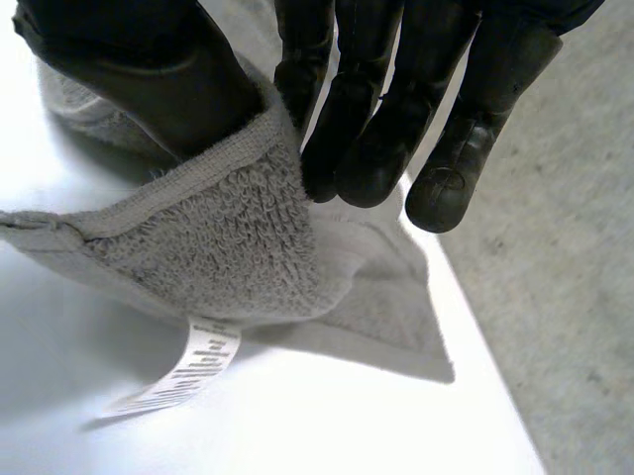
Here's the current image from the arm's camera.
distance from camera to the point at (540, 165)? 53.6 centimetres
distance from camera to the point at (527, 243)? 54.2 centimetres
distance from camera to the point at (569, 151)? 51.7 centimetres
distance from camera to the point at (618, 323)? 48.2 centimetres
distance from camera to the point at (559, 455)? 51.4 centimetres
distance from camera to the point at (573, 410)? 50.6 centimetres
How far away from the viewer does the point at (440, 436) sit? 37.9 centimetres
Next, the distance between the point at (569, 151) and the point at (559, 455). 40.5 centimetres
